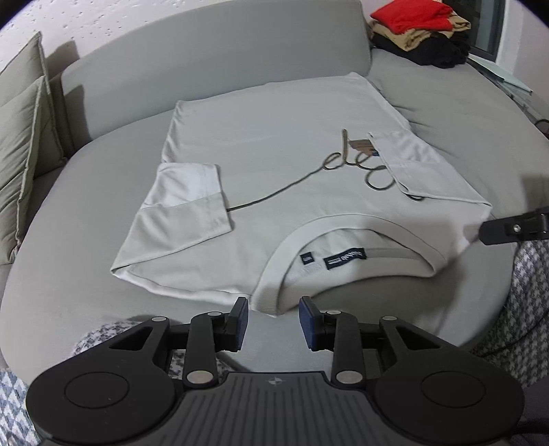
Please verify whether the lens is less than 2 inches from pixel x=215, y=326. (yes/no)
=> no
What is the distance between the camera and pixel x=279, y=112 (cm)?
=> Looks like 42.4 centimetres.
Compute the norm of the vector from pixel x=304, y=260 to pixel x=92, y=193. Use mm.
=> They're about 392 millimetres apart.
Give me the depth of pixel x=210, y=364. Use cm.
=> The depth is 6.5 centimetres.
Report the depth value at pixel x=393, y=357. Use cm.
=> 6.8 centimetres from the camera.
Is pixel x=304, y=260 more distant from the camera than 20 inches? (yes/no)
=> no
